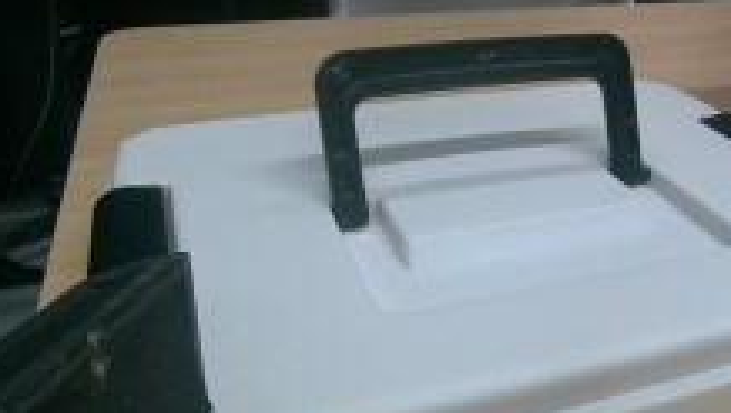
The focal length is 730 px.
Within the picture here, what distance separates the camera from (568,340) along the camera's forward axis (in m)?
0.164

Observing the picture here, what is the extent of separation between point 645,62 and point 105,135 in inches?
12.59

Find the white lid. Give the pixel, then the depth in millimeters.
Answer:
[471, 297], 189 millimeters

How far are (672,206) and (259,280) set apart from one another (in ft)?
0.441

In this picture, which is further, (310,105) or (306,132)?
(310,105)

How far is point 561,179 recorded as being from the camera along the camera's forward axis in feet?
0.781

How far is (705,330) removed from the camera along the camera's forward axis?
164 millimetres

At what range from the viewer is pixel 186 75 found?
17.34 inches

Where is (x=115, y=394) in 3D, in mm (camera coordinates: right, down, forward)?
(-24, 19, 75)

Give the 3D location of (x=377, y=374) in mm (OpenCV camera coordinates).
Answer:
(3, 37, 158)

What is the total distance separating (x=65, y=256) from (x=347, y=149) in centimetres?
10.7

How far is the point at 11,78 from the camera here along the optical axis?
5.521ft

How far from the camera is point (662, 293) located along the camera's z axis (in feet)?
0.583

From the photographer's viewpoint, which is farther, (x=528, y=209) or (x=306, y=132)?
(x=306, y=132)

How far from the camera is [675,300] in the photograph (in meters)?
0.175

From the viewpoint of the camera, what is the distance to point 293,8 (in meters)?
1.928

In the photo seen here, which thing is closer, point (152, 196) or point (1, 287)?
point (152, 196)

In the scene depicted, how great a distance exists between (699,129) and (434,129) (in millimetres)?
105
